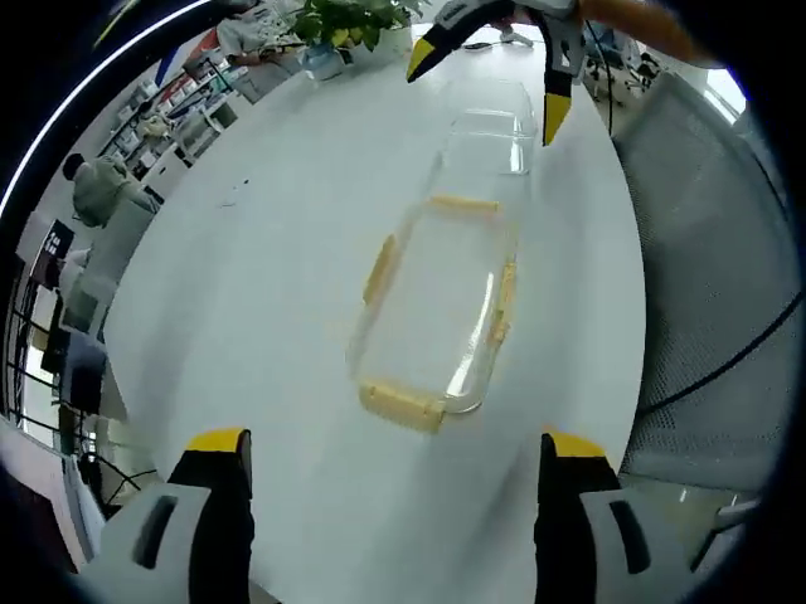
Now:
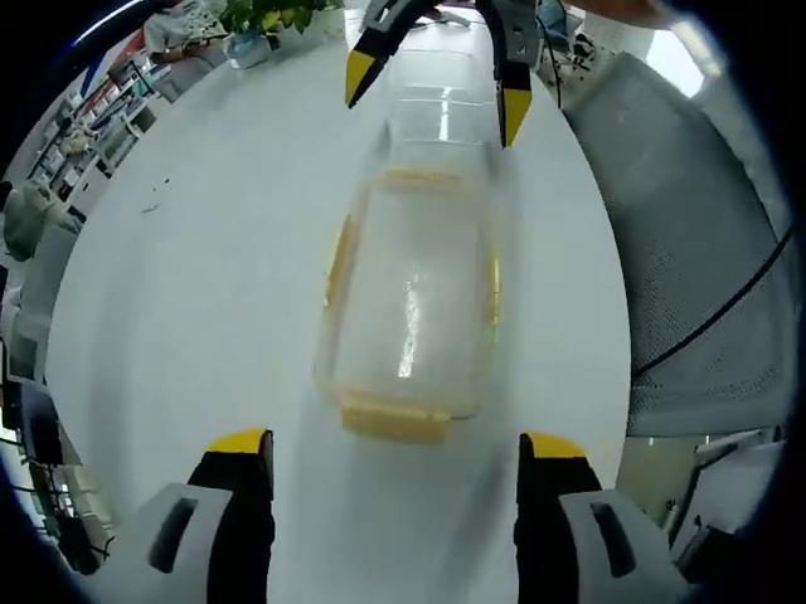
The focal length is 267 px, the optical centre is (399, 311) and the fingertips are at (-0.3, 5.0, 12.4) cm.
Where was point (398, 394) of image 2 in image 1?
[408, 383]
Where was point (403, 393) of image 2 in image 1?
[412, 384]
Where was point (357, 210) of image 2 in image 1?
[400, 232]
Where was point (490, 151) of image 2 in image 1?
[532, 180]
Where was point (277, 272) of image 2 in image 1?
[329, 273]
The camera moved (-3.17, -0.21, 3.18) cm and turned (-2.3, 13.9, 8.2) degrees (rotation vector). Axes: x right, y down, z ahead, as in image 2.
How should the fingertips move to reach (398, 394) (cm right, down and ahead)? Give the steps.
Same point in image 1: (408, 383)
Lens distortion: small
Corrected for the turn = (408, 383) rotated by (2.3, -13.9, -8.2) degrees = (352, 375)
Disparity in x = 352 - 398 = -46 px
Pixels from centre = 352 - 399 = -47 px
Depth = (focal length * move right - pixels from centre * move ahead) / disparity = (267 * (-3.17) - (-47) * 3.18) / (-46) = (-846.39 - (-149.46)) / (-46) = -696.93 / (-46) = 15.2 cm
Right of the camera ≈ -0.1 cm
Down from the camera ≈ 4.9 cm
Offset = (right, down, depth) - fingertips = (-0.1, 4.9, 15.2) - (-0.3, 5.0, 12.4) = (0.2, -0.1, 2.8) cm
Is that point where the fingertips would close? no
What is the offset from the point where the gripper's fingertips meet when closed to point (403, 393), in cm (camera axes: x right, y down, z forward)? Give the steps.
Same point in image 1: (412, 384)
Lens distortion: small
Corrected for the turn = (412, 384) rotated by (2.3, -13.9, -8.2) degrees = (357, 376)
Disparity in x = 357 - 403 = -46 px
Pixels from centre = 357 - 399 = -42 px
Depth = (focal length * move right - pixels from centre * move ahead) / disparity = (267 * (-3.17) - (-42) * 3.18) / (-46) = (-846.39 - (-133.56)) / (-46) = -712.83 / (-46) = 15.5 cm
Right of the camera ≈ 0.3 cm
Down from the camera ≈ 4.9 cm
Offset = (right, down, depth) - fingertips = (0.3, 4.9, 15.5) - (-0.3, 5.0, 12.4) = (0.6, -0.1, 3.1) cm
Is that point where the fingertips would close? no
